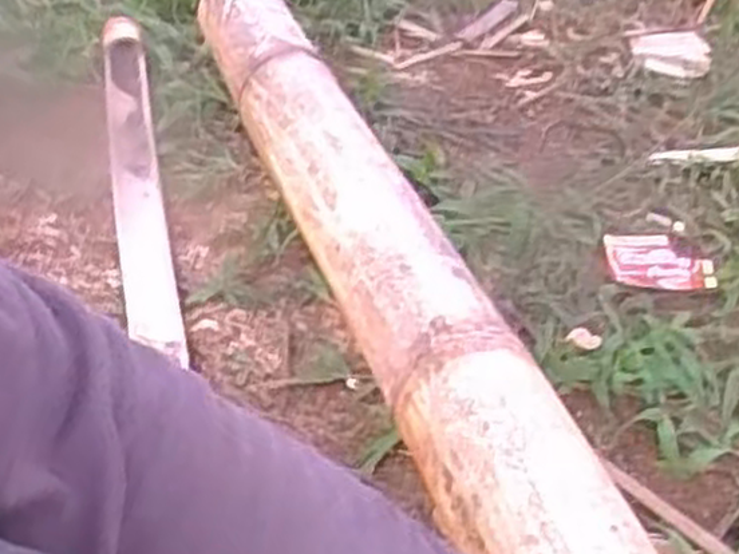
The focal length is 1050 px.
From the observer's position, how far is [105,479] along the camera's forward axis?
27.2 centimetres

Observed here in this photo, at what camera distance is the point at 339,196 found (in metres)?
0.746

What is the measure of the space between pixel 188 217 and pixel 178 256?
0.232 ft

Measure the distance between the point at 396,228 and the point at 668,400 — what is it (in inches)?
9.58

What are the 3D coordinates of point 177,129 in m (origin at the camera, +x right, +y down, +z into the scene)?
(-0.197, -0.151, 1.072)

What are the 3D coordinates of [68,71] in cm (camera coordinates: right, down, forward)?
(-34.4, -23.5, 119.7)

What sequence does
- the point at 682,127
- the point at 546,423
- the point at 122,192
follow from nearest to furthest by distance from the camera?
the point at 546,423 → the point at 122,192 → the point at 682,127

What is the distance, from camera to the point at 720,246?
3.091ft

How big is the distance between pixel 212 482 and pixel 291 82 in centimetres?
63.9

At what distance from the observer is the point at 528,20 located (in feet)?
4.348

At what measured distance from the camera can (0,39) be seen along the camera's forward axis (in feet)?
4.110

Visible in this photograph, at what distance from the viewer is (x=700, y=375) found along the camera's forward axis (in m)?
0.801

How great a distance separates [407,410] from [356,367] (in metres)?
0.208

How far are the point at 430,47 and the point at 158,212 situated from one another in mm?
442

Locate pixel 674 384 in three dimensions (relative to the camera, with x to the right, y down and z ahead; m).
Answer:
(0.227, 0.080, 0.783)

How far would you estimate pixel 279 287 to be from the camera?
86.5 centimetres

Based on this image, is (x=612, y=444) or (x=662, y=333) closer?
(x=612, y=444)

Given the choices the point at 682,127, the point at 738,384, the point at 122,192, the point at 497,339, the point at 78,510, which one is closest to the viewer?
the point at 78,510

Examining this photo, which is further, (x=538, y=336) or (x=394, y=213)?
(x=538, y=336)

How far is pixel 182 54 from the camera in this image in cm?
121.4

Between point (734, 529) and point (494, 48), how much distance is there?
2.371 ft

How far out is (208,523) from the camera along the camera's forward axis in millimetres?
281

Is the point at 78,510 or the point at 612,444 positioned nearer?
the point at 78,510
